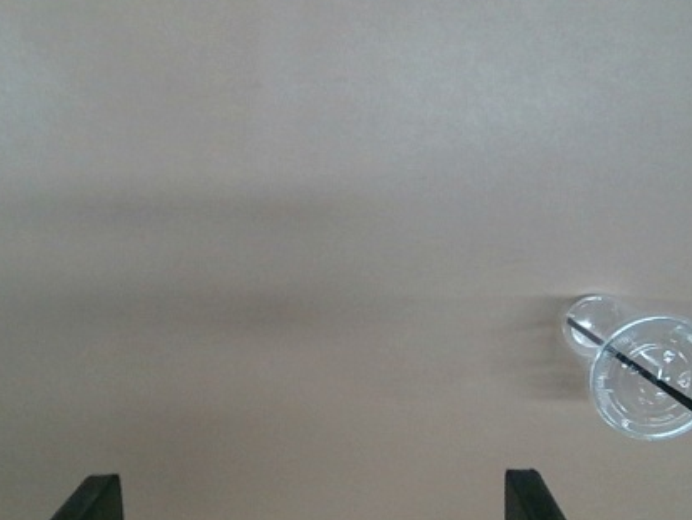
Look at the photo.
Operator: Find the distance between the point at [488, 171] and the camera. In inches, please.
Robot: That's 23.4 in.
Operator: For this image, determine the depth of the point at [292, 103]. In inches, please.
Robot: About 23.3 in.
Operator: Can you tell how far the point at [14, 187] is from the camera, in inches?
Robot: About 24.4 in from the camera.
